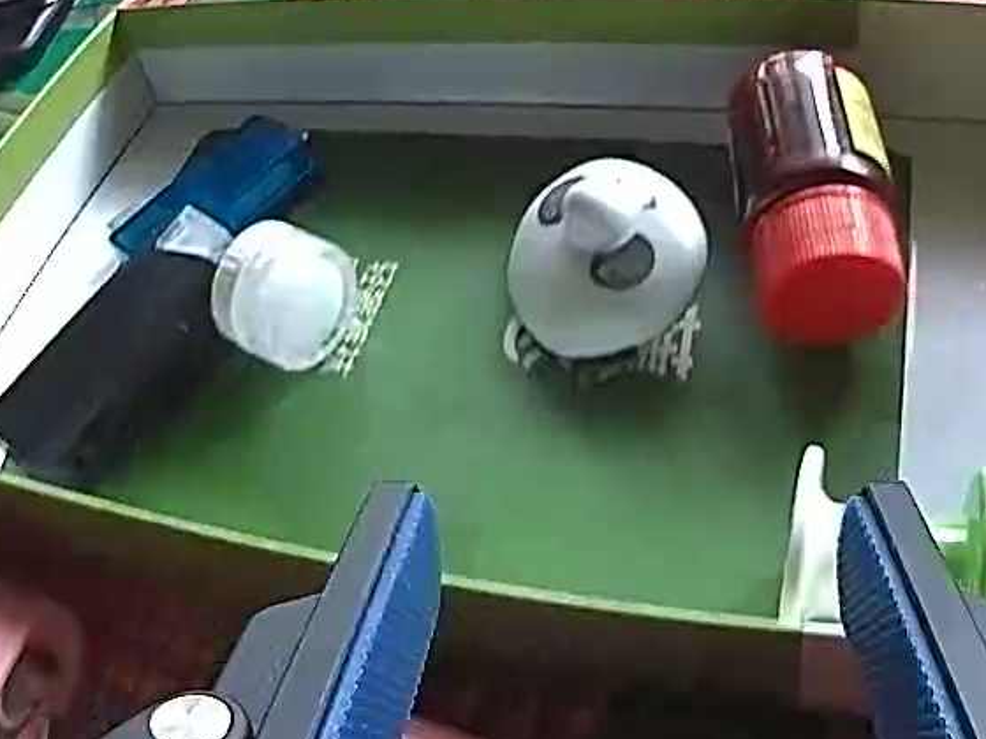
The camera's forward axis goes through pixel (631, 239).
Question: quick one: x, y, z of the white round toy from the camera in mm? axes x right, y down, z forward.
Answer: -3, 2, 206

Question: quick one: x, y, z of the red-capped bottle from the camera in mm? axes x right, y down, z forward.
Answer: 34, -10, 198

